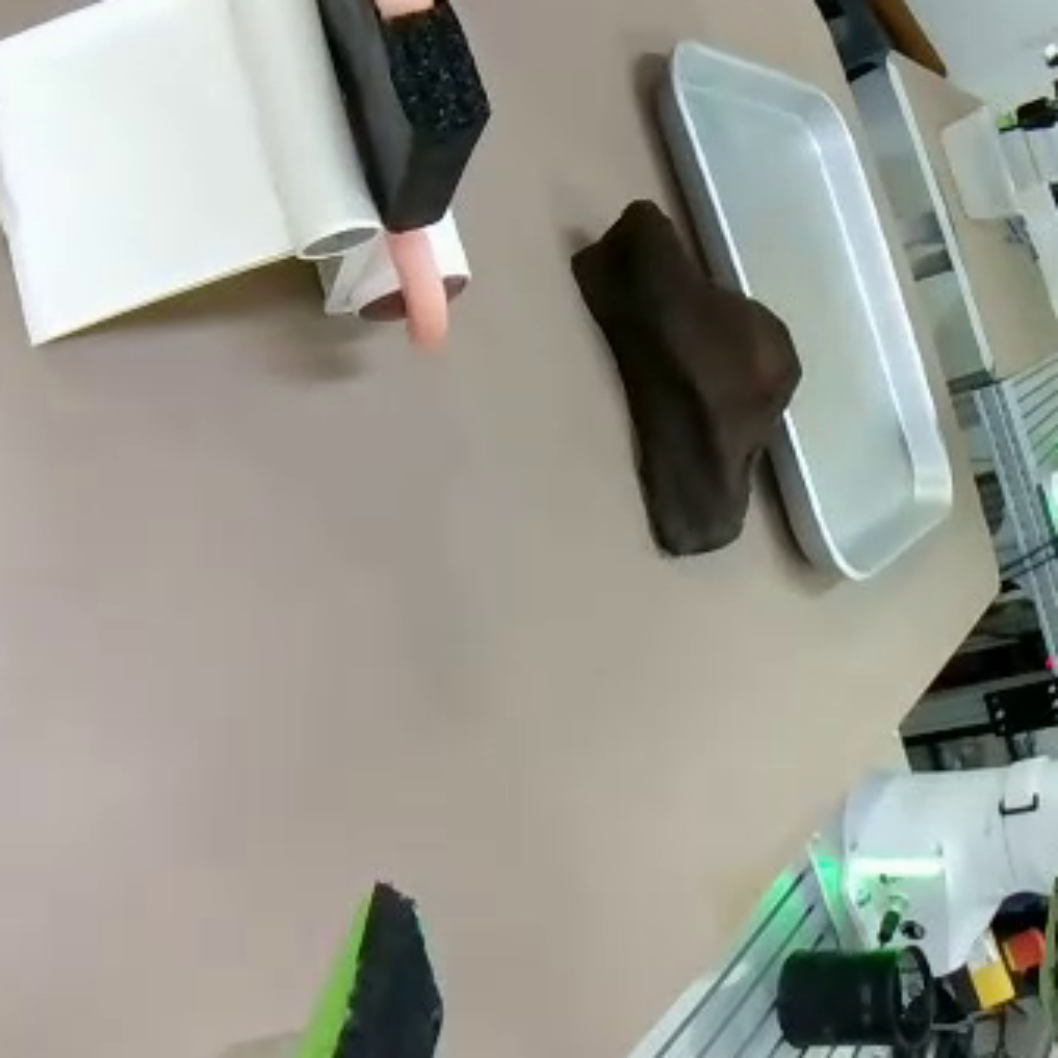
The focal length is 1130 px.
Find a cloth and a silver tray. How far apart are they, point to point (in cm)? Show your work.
Cloth: pixel (703, 360), depth ≈ 55.6 cm
Silver tray: pixel (766, 160), depth ≈ 79.2 cm
Difference across the image ≈ 19.5 cm
Depth difference = 79.2 - 55.6 = 23.6 cm
Straight-line distance = √(difference across the image² + depth difference²) = √(19.5² + 23.6²) = 30.6 cm
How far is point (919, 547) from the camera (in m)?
0.870
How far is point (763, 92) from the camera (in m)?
0.793
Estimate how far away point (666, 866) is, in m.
0.513
